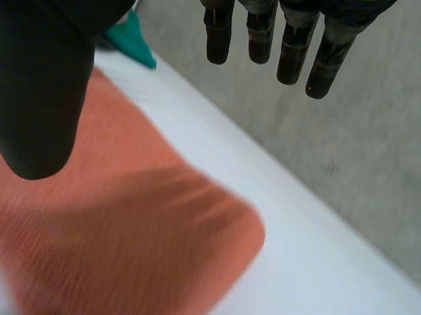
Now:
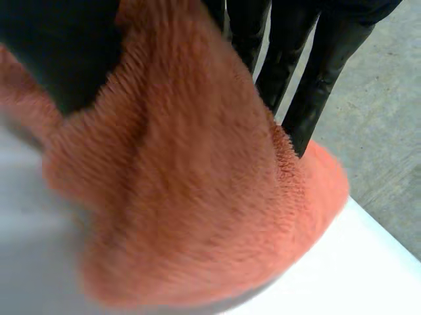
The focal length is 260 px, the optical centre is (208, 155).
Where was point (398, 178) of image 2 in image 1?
[268, 109]
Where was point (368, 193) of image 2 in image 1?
[251, 124]
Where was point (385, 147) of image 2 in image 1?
[260, 87]
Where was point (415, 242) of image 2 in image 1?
[279, 153]
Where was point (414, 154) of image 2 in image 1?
[277, 91]
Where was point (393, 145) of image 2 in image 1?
[265, 85]
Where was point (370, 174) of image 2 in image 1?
[251, 109]
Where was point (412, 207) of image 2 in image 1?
[277, 129]
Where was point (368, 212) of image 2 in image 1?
[251, 138]
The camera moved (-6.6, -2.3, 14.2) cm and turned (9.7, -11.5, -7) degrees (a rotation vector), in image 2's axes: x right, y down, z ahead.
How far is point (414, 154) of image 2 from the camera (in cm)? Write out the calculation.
In image 1: (277, 91)
Lens distortion: small
Without the rotation = (277, 91) rotated by (-9.7, 11.5, 7) degrees = (339, 146)
Disparity in x = 339 - 414 = -75 px
Pixels from centre = 339 - 208 = 131 px
Depth = (focal length * move right - pixels from centre * move ahead) / disparity = (260 * (-6.6) - 131 * 14.2) / (-75) = (-1716 - 1860.2) / (-75) = -3576.2 / (-75) = 47.7 cm
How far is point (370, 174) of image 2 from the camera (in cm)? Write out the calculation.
In image 1: (251, 109)
Lens distortion: small
Without the rotation = (251, 109) rotated by (-9.7, 11.5, 7) degrees = (309, 161)
Disparity in x = 309 - 370 = -61 px
Pixels from centre = 309 - 208 = 101 px
Depth = (focal length * move right - pixels from centre * move ahead) / disparity = (260 * (-6.6) - 101 * 14.2) / (-61) = (-1716 - 1434.2) / (-61) = -3150.2 / (-61) = 51.6 cm
